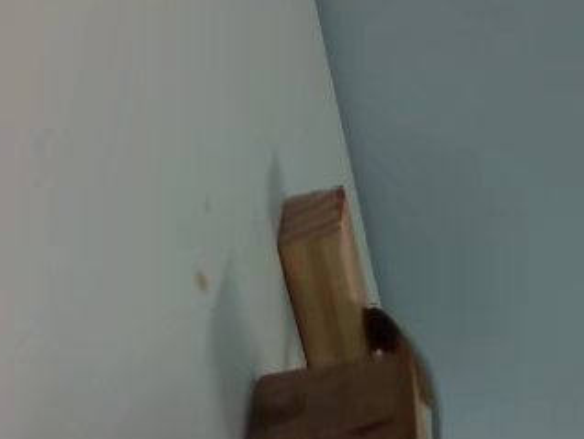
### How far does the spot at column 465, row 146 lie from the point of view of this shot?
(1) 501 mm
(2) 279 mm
1

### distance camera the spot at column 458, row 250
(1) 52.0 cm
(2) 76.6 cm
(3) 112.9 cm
1

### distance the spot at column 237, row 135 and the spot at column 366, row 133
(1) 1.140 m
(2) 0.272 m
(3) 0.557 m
2

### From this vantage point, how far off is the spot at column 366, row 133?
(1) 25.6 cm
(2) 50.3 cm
2

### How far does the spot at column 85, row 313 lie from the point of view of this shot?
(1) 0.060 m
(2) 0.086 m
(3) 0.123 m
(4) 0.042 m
3

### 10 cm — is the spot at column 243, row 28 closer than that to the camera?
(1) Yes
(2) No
2

